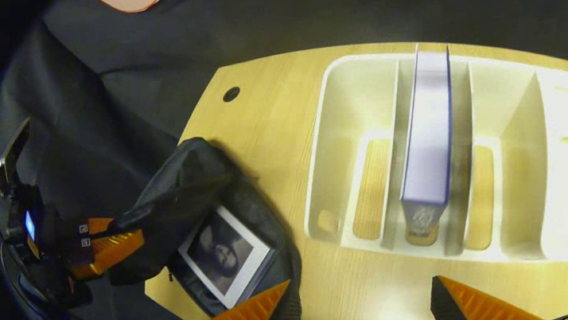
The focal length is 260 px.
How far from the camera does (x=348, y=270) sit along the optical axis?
0.34m

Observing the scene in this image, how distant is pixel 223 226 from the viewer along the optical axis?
439 mm

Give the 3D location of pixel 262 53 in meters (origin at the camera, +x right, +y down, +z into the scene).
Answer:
(-0.075, -0.329, 0.656)

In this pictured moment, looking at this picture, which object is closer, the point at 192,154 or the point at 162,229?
the point at 162,229

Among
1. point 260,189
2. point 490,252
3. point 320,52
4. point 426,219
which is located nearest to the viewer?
point 426,219

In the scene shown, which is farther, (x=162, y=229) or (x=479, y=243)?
(x=162, y=229)

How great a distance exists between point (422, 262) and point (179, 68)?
916 mm

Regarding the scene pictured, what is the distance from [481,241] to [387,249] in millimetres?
139

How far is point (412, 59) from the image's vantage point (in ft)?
0.77

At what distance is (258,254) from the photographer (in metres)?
0.39

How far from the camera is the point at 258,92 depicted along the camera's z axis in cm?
63.1

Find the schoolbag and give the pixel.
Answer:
(186, 196)

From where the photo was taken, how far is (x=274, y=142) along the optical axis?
1.718 feet

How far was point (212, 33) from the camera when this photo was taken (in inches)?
22.79

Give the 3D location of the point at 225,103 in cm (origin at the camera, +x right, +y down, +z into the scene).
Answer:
(-16.8, -17.4, 68.4)

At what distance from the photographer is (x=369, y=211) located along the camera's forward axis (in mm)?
361

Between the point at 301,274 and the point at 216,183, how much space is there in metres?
0.22

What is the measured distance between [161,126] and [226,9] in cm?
69.7
